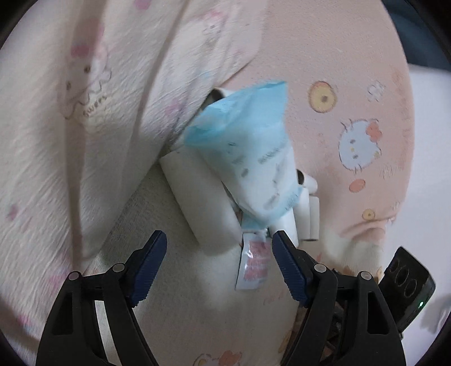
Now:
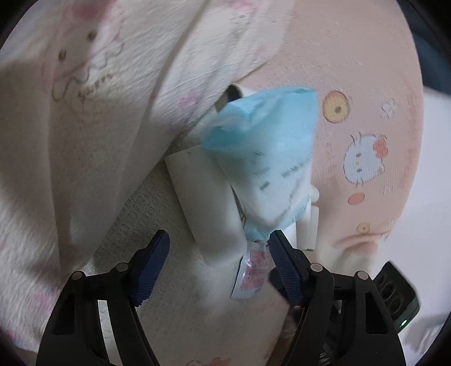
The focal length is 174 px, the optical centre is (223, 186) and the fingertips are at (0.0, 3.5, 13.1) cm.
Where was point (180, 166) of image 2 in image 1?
[172, 165]
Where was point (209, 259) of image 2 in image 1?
[207, 248]
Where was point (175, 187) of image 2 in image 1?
[170, 185]
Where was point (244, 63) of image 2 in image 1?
[223, 68]
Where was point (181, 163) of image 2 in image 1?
[173, 163]
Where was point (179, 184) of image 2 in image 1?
[173, 182]
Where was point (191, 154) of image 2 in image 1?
[180, 154]
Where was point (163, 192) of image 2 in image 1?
[160, 191]
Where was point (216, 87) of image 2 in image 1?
[198, 94]
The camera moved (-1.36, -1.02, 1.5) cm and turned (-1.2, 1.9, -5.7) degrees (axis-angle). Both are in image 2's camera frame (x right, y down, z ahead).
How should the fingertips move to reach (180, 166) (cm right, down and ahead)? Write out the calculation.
Match in image 1: (172, 165)
Lens distortion: small
With the camera's turn undone = (172, 165) rotated by (1.2, -1.9, 5.7) degrees = (168, 156)
Disparity in x = 168 - 180 = -12 px
Pixels from centre = 168 - 223 = -55 px
Depth = (focal length * move right - pixels from centre * move ahead) / disparity = (174 * (-1.36) - (-55) * 1.5) / (-12) = (-236.64 - (-82.5)) / (-12) = -154.14 / (-12) = 12.8 cm
Right of the camera = (x - centre x) * depth / focal length = (180 - 223) * 12.8 / 174 = -3.2 cm
Down from the camera = (y - centre y) * depth / focal length = (166 - 186) * 12.8 / 174 = -1.5 cm
Offset = (right, down, depth) - fingertips = (-3.2, -1.5, 12.8) - (0.0, 3.5, 13.1) = (-3.2, -5.0, -0.3) cm
Between the fingers? no
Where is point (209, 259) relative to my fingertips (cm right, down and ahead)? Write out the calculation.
Match in image 1: (207, 248)
Lens distortion: small
With the camera's turn undone = (207, 248) rotated by (1.2, -1.9, 5.7) degrees = (195, 242)
Disparity in y = 242 - 259 = -17 px
Pixels from centre = 242 - 186 = 56 px
Depth = (focal length * move down - pixels from centre * move ahead) / disparity = (174 * (-1.02) - 56 * 1.5) / (-17) = (-177.48 - 84) / (-17) = -261.48 / (-17) = 15.4 cm
Right of the camera ≈ -1.3 cm
Down from the camera ≈ 6.8 cm
Offset = (right, down, depth) - fingertips = (-1.3, 6.8, 15.4) - (0.0, 3.5, 13.1) = (-1.3, 3.3, 2.3) cm
Between the fingers? no
